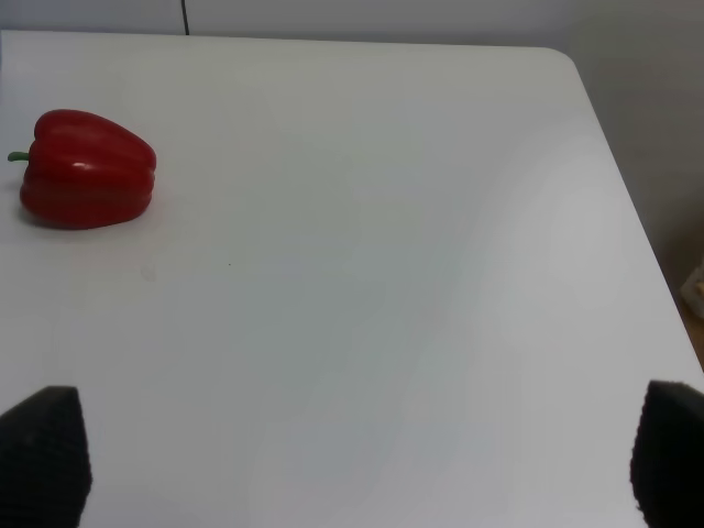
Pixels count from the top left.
Prompt: I need to know if the bell pepper at (x=87, y=167) is closer than 30 cm to the camera. Reply YES or NO.
Response: NO.

Prompt: For the spot at (x=327, y=512) and the spot at (x=552, y=191), which is farther from the camera?
Response: The spot at (x=552, y=191).

Prompt: Find the real distance, not the image one, between the bell pepper at (x=87, y=167) and the spot at (x=242, y=448). Roughly is fine.
Response: 22 cm.

Prompt: What distance separates the spot at (x=242, y=448) from the camera? Roughly is fine.
Response: 40 cm.

